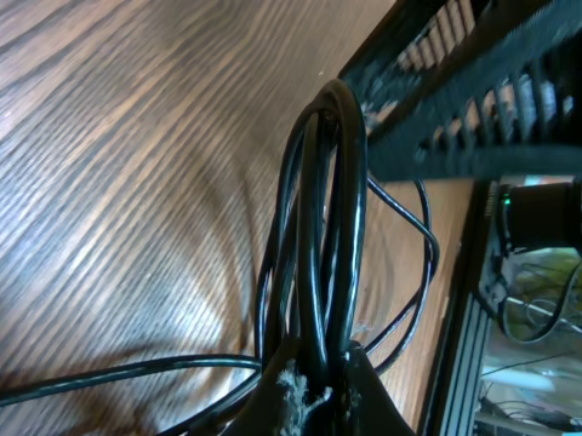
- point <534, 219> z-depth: 331 mm.
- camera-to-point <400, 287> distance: 295 mm.
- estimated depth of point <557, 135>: 102 mm.
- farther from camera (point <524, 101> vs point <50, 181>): Point <50, 181>.
